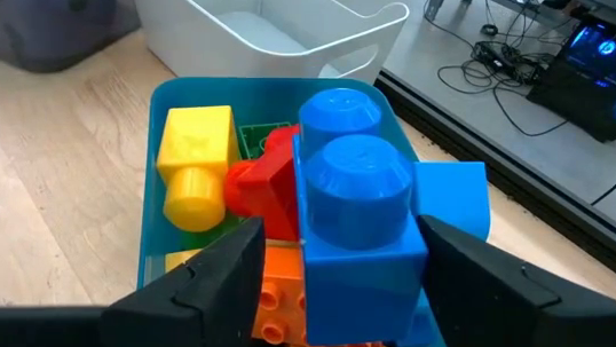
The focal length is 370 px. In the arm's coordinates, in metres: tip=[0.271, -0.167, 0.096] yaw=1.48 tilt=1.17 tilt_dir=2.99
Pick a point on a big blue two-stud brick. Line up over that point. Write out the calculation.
Big blue two-stud brick: pixel (353, 228)
Spot straight below the gripper: (338, 230)
Error right in the picture ≈ -0.002 m
Error up in the picture ≈ -0.013 m
Picture right, in the arm's axes = (cos(yaw), sin(yaw)) = (cos(1.48), sin(1.48)) = (0.091, 0.996)
Picture up, in the arm's axes = (-sin(yaw), cos(yaw)) = (-0.996, 0.091)
Move = error right × picture right + error up × picture up = -0.002 × (0.091, 0.996) + (-0.013) × (-0.996, 0.091) = (0.013, -0.003) m
Goal = tip + move = (0.271, -0.167) + (0.013, -0.003) = (0.284, -0.170) m
Distance to move = √(0.013² + (-0.003)²) = 0.013 m
Lined up before moving (within 0.02 m)? 0.013 < 0.02, so yes
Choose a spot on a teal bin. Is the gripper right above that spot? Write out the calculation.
Teal bin: pixel (149, 259)
Spot straight below the gripper: (338, 230)
Error right in the picture ≈ -0.063 m
Error up in the picture ≈ 0.010 m (measured in the arm's xy plane; from this camera angle, the point appears below the landing spot)
Picture right, in the arm's axes = (cos(yaw), sin(yaw)) = (cos(1.48), sin(1.48)) = (0.091, 0.996)
Picture up, in the arm's axes = (-sin(yaw), cos(yaw)) = (-0.996, 0.091)
Move = error right × picture right + error up × picture up = -0.063 × (0.091, 0.996) + 0.010 × (-0.996, 0.091) = (-0.016, -0.062) m
Goal = tip + move = (0.271, -0.167) + (-0.016, -0.062) = (0.255, -0.229) m
Distance to move = √((-0.016)² + (-0.062)²) = 0.064 m
Lined up (within 0.02 m)? 0.064 ≥ 0.02, so no
